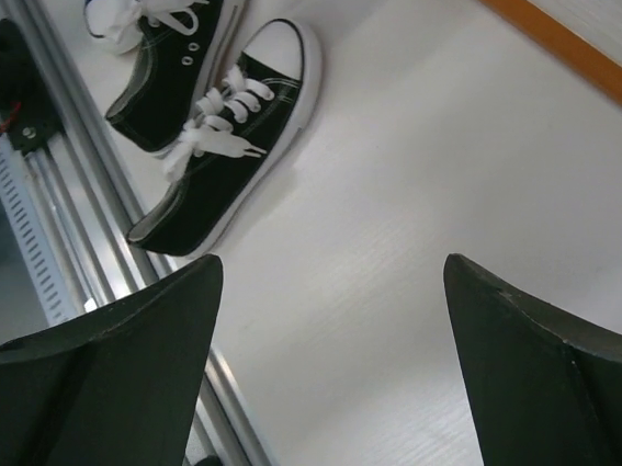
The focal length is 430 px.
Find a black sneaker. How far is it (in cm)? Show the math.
Pixel: (247, 125)
Opposite edges: (148, 249), (313, 33)
Size in the image = √((313 − 148)² + (249 − 33)²) = 272 px
Physical size ≈ 24.7 cm
Distance from the camera = focal length × physical size / size in the image = 430 × 24.7 / 272 = 39.0 cm
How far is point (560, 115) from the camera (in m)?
0.349
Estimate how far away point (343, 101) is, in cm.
40.9
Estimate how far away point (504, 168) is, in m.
0.356
